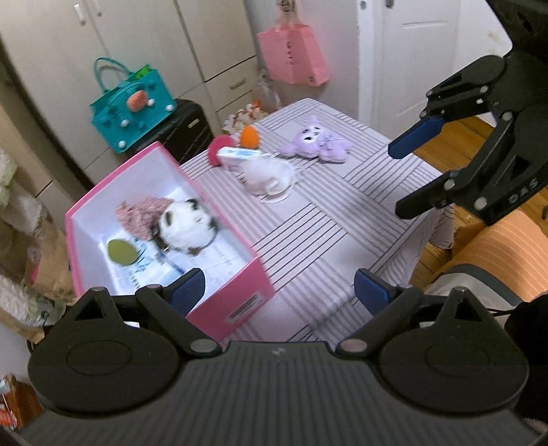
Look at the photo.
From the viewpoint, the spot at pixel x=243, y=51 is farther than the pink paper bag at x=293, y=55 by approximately 20.5 centimeters.
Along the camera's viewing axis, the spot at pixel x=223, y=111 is 123.8 centimeters out.
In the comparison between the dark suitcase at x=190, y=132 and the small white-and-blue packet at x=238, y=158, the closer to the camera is the small white-and-blue packet.
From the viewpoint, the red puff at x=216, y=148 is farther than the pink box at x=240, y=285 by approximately 21.6 centimeters.
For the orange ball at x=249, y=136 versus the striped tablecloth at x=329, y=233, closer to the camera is the striped tablecloth.
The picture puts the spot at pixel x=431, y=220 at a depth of 34.1 centimeters.
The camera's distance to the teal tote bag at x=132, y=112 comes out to 73.4 centimeters.
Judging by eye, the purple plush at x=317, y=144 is 41.0 centimeters from the camera.
